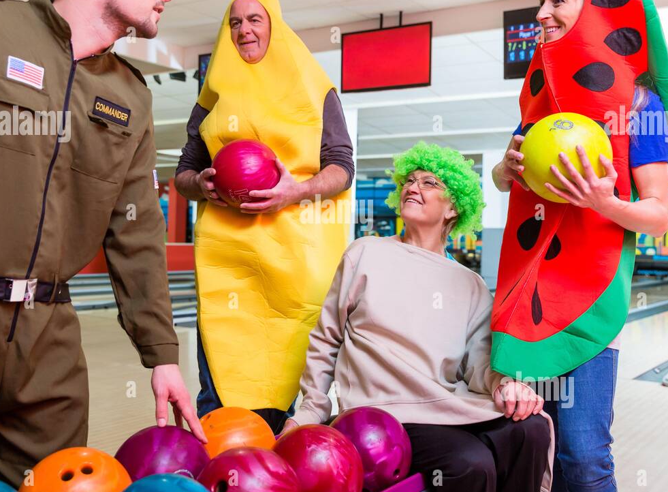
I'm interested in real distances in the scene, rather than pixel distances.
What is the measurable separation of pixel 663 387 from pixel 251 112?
3.99 meters

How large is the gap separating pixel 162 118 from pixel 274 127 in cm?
977

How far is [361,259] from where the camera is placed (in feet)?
6.64

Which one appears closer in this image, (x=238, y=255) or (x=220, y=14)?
(x=238, y=255)

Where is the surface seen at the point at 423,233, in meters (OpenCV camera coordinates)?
(0.26, -0.04, 2.17)

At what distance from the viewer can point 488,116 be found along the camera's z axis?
10.1m

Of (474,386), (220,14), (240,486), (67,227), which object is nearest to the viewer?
(240,486)

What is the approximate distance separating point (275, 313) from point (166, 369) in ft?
1.75

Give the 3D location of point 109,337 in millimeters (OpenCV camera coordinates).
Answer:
(-1979, 807, 6520)

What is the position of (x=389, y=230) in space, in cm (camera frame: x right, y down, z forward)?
(171, -47, 2290)

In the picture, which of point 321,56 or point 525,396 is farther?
point 321,56

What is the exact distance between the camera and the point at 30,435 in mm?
1467

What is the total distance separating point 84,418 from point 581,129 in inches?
47.6

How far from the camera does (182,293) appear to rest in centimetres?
1102

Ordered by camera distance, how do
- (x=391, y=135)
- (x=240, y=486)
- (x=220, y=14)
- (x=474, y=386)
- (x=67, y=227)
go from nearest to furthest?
(x=240, y=486) < (x=67, y=227) < (x=474, y=386) < (x=220, y=14) < (x=391, y=135)

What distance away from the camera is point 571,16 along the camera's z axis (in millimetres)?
1650

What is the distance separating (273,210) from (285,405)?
1.83ft

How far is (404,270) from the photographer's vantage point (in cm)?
202

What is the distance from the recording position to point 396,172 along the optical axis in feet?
7.46

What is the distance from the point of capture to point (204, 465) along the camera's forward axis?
4.68ft

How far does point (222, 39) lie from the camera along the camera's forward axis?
207 cm

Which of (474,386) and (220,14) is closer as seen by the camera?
(474,386)

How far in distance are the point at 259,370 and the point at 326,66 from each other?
6.10 m
